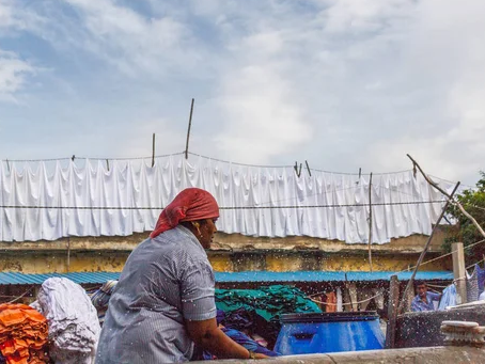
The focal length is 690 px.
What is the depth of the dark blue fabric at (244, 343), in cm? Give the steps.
Opposite edges: (202, 358), (277, 354)
True span ≈ 37.1 cm
Span in the image = √((277 − 202)² + (358 − 354)²) = 75 px
Depth = focal length × true span ÷ span in the image = 690 × 37.1 ÷ 75 = 341.3 cm
